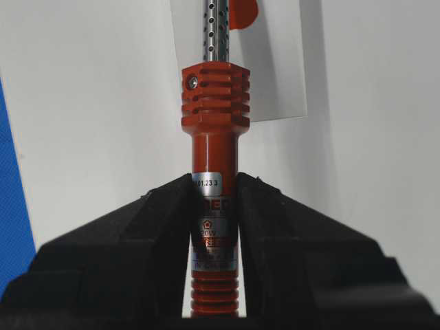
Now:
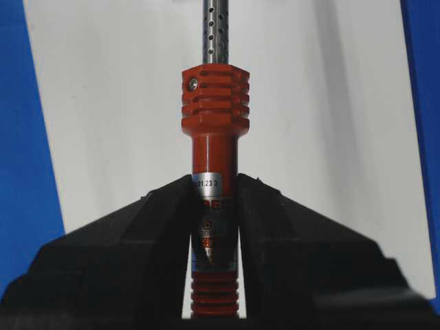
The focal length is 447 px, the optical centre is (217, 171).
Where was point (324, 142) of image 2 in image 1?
hidden
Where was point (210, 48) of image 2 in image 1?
moved
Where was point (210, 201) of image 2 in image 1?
moved
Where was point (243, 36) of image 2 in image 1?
[280, 169]
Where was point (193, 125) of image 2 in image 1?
moved
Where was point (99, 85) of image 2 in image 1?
hidden
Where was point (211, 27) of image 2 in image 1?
moved
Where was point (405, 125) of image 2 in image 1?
out of view
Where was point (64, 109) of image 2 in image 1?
hidden
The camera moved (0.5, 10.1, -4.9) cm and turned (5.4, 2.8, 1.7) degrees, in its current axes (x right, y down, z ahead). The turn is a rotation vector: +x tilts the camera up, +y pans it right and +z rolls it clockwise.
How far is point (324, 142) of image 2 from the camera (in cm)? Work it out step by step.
Match in image 1: hidden, so can't triangulate
Depth by eye ≈ 27.6 cm
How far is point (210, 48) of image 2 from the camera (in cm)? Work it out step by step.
Match in image 1: it moved, so can't triangulate
Depth by eye ≈ 15.8 cm
